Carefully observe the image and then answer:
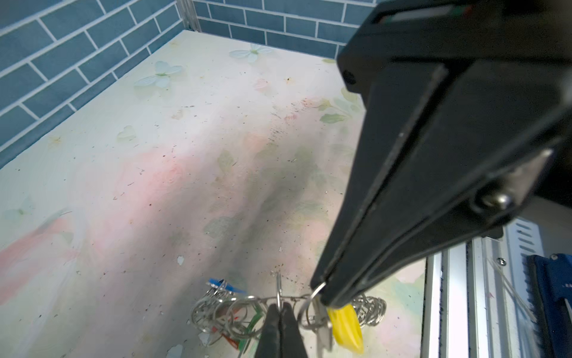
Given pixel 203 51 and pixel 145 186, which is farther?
pixel 203 51

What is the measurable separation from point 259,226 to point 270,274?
0.07 metres

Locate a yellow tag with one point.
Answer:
[345, 324]

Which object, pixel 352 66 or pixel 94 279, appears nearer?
pixel 352 66

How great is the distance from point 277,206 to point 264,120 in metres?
0.19

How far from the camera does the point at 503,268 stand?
0.846 feet

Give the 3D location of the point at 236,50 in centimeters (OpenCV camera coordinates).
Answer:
(-11.4, -36.7, 54.2)

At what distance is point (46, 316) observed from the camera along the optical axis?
24.5 cm

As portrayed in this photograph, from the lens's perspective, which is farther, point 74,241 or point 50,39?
point 50,39

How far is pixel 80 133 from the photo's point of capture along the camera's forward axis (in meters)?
0.40

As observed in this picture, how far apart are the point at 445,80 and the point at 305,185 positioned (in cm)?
27.4

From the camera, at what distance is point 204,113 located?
0.42m

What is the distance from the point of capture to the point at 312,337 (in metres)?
0.23

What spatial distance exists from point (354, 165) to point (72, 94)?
64.5cm

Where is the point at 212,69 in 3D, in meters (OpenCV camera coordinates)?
(-0.166, -0.295, 0.501)

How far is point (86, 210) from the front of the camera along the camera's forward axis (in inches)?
12.44

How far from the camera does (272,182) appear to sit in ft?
1.09

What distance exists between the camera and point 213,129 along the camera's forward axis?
39.7 cm
